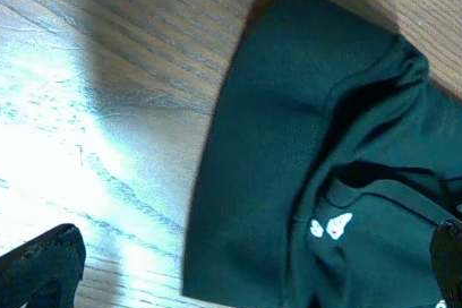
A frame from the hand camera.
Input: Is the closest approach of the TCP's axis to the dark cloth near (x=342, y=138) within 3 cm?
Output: No
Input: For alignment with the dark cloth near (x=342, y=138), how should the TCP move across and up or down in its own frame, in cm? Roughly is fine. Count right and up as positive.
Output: [5, -3]
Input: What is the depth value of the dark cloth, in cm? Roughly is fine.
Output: 21
